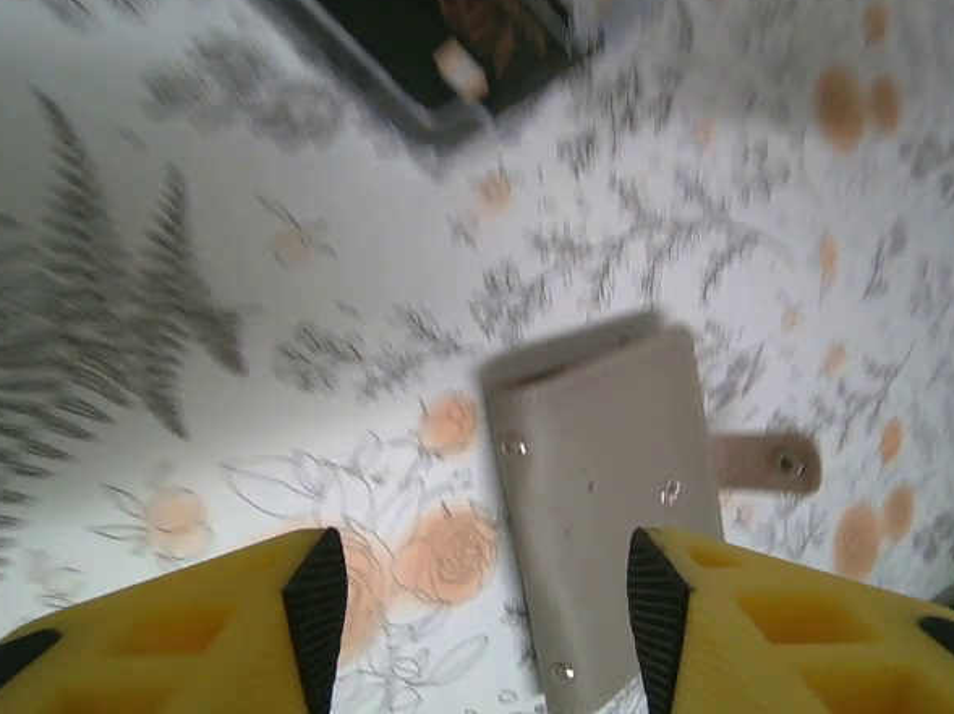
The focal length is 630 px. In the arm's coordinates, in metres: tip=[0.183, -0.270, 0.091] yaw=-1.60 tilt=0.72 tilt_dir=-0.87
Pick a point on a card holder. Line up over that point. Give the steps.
Card holder: at (604, 455)
Where the gripper would land: (315, 463)
Gap right in the image ≈ 0.084 m
Gap up in the image ≈ -0.006 m
Image right, in the arm's axes = (cos(yaw), sin(yaw)) = (cos(-1.60), sin(-1.60)) = (-0.029, -1.000)
Image up, in the arm's axes = (-sin(yaw), cos(yaw)) = (1.000, -0.029)
Move = gap right × image right + gap up × image up = 0.084 × (-0.029, -1.000) + (-0.006) × (1.000, -0.029) = (-0.008, -0.084) m
Goal = tip + move = (0.183, -0.270) + (-0.008, -0.084) = (0.175, -0.354) m
Length of the move = √((-0.008)² + (-0.084)²) = 0.084 m
Lined up before moving (within 0.02 m)? 0.084 ≥ 0.02, so no
